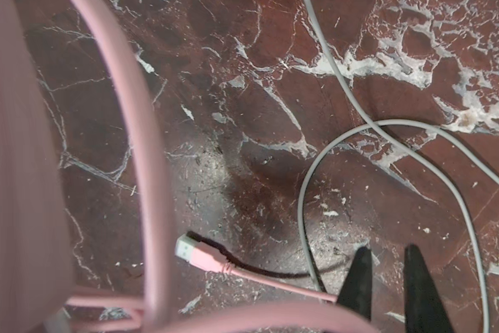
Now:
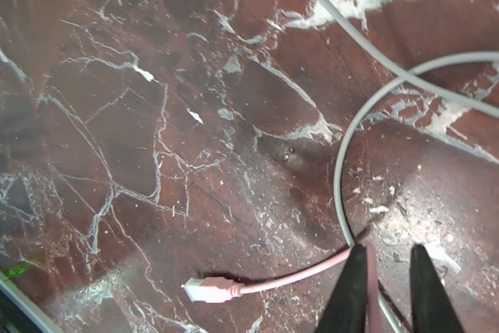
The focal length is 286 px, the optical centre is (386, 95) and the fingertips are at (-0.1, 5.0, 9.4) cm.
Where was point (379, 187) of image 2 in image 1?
[334, 197]
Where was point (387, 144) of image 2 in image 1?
[348, 167]
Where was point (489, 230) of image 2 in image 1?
[403, 237]
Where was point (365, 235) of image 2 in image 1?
[315, 231]
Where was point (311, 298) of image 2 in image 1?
[255, 280]
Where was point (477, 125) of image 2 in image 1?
[410, 166]
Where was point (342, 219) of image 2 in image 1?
[300, 217]
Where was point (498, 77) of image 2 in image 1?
[427, 139]
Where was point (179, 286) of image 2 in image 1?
[113, 263]
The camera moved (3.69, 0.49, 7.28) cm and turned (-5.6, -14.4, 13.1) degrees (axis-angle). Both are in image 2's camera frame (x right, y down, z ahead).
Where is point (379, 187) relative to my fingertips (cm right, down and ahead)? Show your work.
Match in image 1: (334, 197)
Lens distortion: small
Corrected for the turn = (334, 197) rotated by (5.6, 14.4, -13.1) degrees = (427, 167)
Disparity in x = 427 - 379 = 48 px
Pixels from centre = 427 - 386 = 41 px
Depth = (focal length × move right - pixels from centre × move ahead) / disparity = (286 × 3.69 - 41 × 7.28) / 48 = (1055.34 - 298.48) / 48 = 756.86 / 48 = 15.8 cm
Right of the camera ≈ -0.4 cm
Down from the camera ≈ 4.8 cm
Offset = (right, down, depth) - fingertips = (-0.4, 4.8, 15.8) - (-0.1, 5.0, 9.4) = (-0.3, -0.2, 6.4) cm
Between the fingers? no
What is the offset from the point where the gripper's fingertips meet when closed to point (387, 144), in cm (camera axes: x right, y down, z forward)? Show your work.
Match in image 1: (348, 167)
Lens distortion: small
Corrected for the turn = (348, 167) rotated by (5.6, 14.4, -13.1) degrees = (434, 137)
Disparity in x = 434 - 387 = 47 px
Pixels from centre = 434 - 386 = 48 px
Depth = (focal length × move right - pixels from centre × move ahead) / disparity = (286 × 3.69 - 48 × 7.28) / 47 = (1055.34 - 349.44) / 47 = 705.9 / 47 = 15.0 cm
Right of the camera ≈ 0.0 cm
Down from the camera ≈ 2.4 cm
Offset = (right, down, depth) - fingertips = (0.0, 2.4, 15.0) - (-0.1, 5.0, 9.4) = (0.1, -2.6, 5.6) cm
Between the fingers? no
